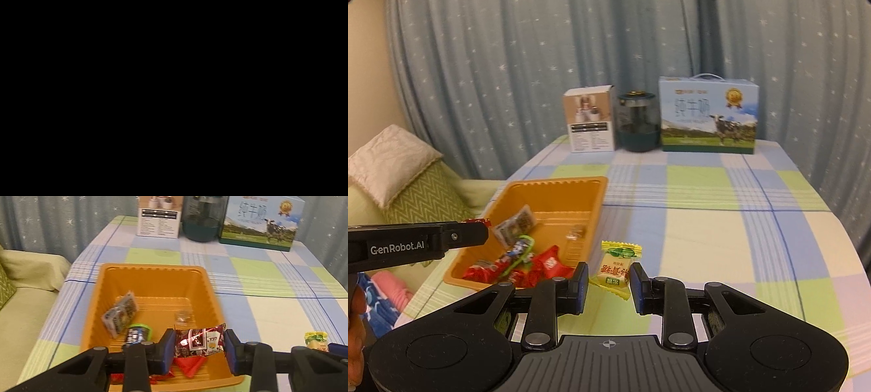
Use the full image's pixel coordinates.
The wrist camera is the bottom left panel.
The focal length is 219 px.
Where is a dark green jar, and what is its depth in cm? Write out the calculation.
Location: (203, 214)
Edges: (187, 213), (218, 216)
Apparent size = √((218 - 187)² + (216 - 213)²) = 31 px
True size ≈ 10.0 cm
Depth = focal length · true size / apparent size = 219 · 10.0 / 31 = 70.6 cm
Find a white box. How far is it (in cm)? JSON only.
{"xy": [161, 207], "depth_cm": 63.8}
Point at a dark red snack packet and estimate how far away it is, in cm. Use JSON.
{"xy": [200, 340], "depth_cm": 14.4}
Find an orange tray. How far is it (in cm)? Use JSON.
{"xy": [154, 274], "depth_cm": 43.6}
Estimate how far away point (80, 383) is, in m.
0.060
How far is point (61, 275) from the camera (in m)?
0.815
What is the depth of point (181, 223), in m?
0.713
